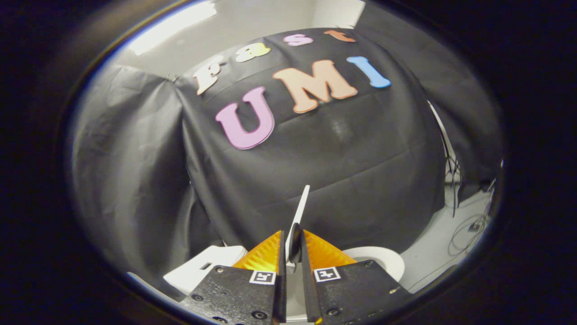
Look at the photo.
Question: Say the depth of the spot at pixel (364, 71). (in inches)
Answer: 22 in

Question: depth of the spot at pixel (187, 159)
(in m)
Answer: 0.62 m

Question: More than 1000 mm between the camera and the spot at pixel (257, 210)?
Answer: no

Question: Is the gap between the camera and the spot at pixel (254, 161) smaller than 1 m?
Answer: yes

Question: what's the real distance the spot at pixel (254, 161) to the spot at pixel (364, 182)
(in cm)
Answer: 46 cm

